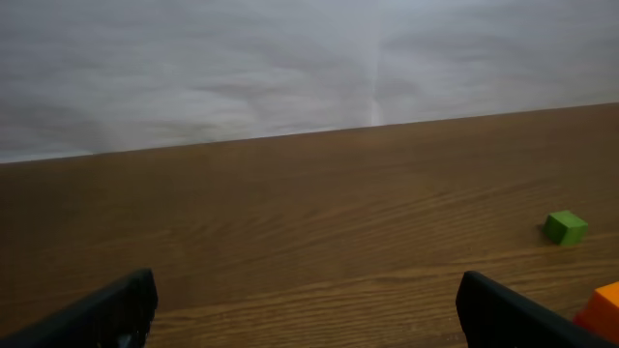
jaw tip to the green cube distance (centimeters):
38
